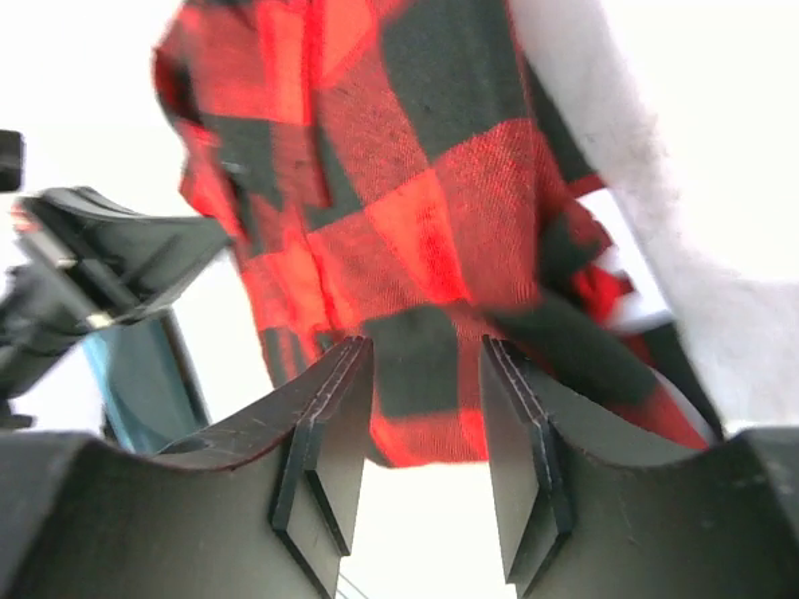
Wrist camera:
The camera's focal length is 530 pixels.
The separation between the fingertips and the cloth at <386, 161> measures 55 mm.
